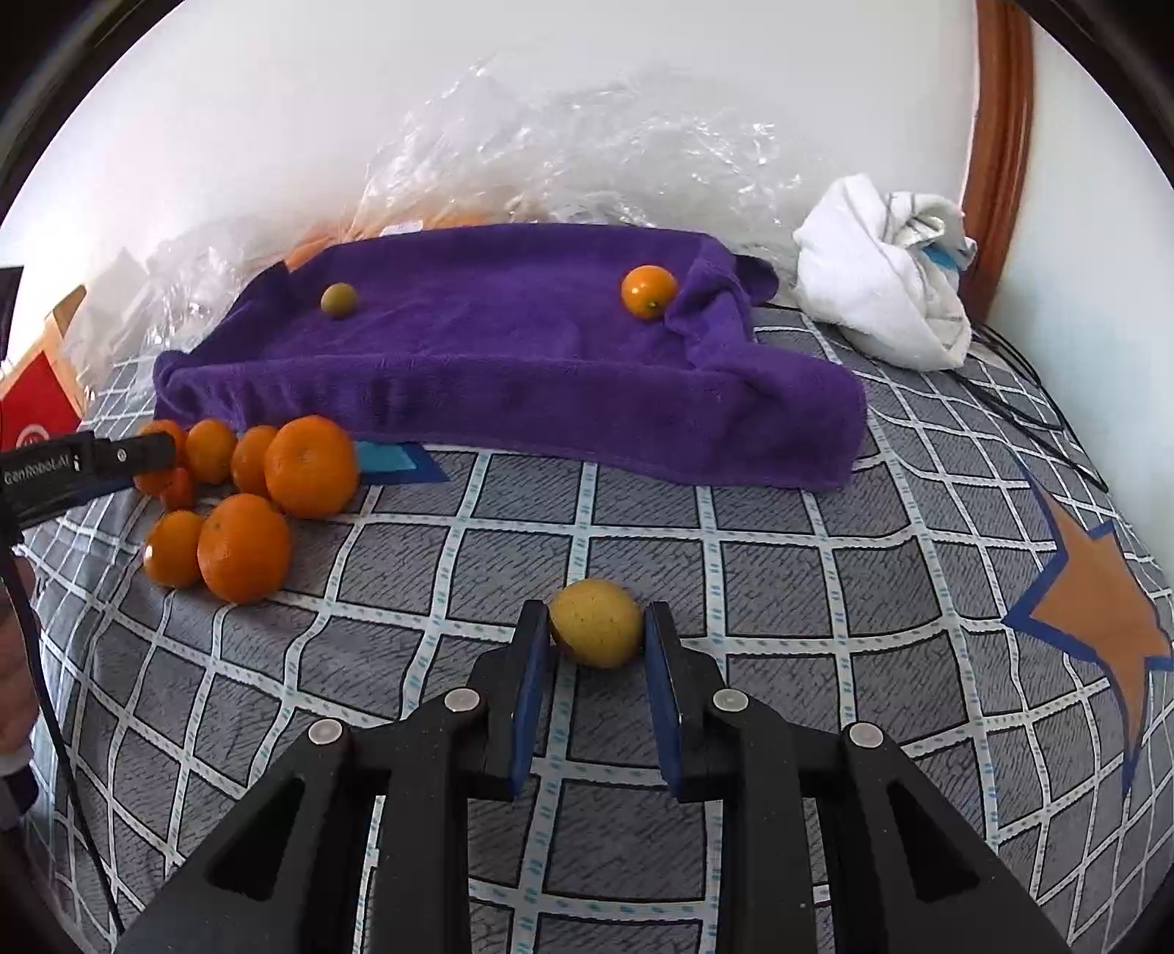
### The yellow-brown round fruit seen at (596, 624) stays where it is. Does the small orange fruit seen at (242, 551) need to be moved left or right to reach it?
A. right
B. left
A. right

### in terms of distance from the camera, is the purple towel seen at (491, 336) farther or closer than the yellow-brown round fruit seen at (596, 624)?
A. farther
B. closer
A. farther

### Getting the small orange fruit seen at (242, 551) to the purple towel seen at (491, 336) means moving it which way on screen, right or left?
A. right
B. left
A. right

